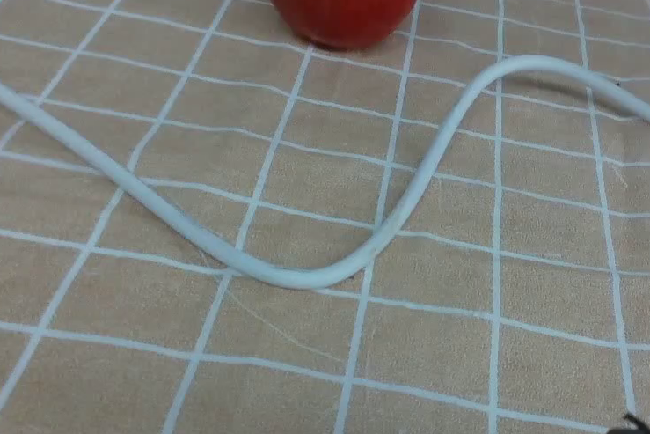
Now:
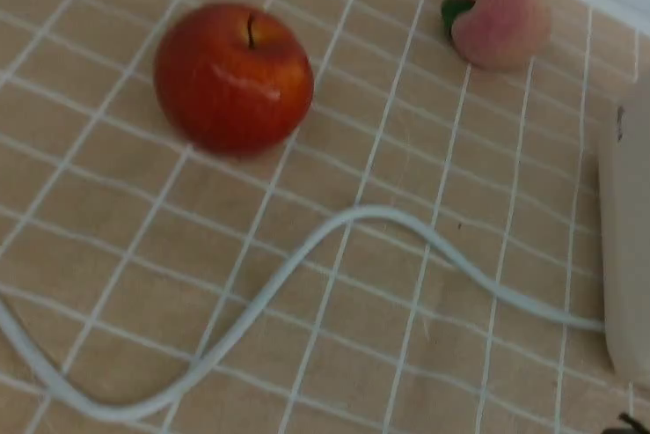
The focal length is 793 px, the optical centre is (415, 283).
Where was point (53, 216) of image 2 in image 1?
[187, 116]
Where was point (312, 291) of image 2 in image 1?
[481, 155]
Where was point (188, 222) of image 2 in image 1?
[328, 109]
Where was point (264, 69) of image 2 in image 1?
out of view
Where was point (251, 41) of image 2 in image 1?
out of view
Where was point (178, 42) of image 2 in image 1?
out of view
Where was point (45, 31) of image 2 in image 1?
out of view
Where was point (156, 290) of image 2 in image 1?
[313, 170]
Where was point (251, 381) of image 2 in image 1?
[445, 242]
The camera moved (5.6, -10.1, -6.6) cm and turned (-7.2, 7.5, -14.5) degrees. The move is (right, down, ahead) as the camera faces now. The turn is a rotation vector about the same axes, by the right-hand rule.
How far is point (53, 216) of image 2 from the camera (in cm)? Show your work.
Match in image 1: (187, 116)
Lens distortion: small
Without the rotation = (187, 116) rotated by (7.2, -7.5, 14.5) degrees = (126, -72)
Parallax in y = -72 - 216 = -288 px
Pixels from centre = -72 - 283 = -355 px
Depth = (focal length * move down - pixels from centre * move ahead) / parallax = (793 * (-10.1) - (-355) * (-6.6)) / (-288) = (-8009.3 - 2343) / (-288) = -10352.3 / (-288) = 35.9 cm
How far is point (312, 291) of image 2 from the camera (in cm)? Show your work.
Match in image 1: (481, 155)
Lens distortion: small
Without the rotation = (481, 155) rotated by (7.2, -7.5, 14.5) degrees = (422, 60)
Parallax in y = 60 - 291 = -231 px
Pixels from centre = 60 - 283 = -223 px
Depth = (focal length * move down - pixels from centre * move ahead) / parallax = (793 * (-10.1) - (-223) * (-6.6)) / (-231) = (-8009.3 - 1471.8) / (-231) = -9481.1 / (-231) = 41.0 cm
